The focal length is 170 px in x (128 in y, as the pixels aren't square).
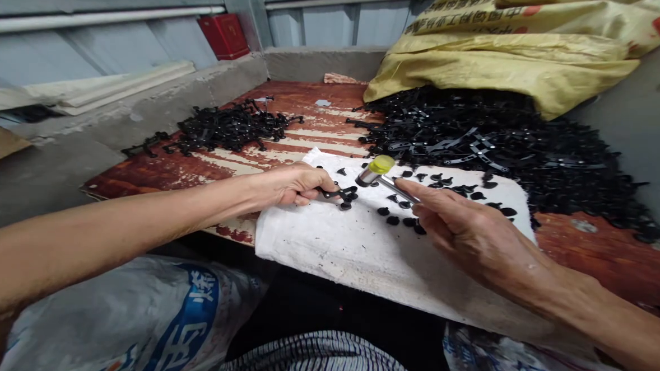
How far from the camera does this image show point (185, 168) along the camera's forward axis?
1.144 feet

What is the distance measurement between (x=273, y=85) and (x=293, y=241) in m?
0.81

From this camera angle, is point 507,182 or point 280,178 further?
point 507,182

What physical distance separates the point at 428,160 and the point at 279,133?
1.067ft

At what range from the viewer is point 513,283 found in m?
0.13

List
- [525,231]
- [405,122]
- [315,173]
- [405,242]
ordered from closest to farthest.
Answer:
[315,173] → [405,242] → [525,231] → [405,122]

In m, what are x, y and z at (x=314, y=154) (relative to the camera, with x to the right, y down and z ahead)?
(-0.032, -0.081, 0.343)

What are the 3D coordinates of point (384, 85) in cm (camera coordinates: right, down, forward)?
(14.5, -35.7, 48.7)

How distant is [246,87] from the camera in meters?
0.65

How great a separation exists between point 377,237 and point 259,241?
0.16m

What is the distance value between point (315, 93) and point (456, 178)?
590 millimetres

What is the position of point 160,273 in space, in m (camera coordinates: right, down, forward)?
(-0.339, 0.235, 0.316)

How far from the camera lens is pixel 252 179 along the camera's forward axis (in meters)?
0.16

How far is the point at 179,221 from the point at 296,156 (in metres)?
0.28

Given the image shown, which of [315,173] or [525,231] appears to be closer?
[315,173]

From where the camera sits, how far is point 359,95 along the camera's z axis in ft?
2.01

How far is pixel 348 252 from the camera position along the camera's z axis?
0.716 feet

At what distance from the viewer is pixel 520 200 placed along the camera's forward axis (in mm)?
278

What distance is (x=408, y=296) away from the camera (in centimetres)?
20.1

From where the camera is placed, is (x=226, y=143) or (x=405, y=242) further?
(x=226, y=143)

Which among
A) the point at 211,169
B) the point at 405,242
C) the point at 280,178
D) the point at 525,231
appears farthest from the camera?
the point at 211,169

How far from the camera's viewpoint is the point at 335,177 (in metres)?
0.31

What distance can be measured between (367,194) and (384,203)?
1.22 inches
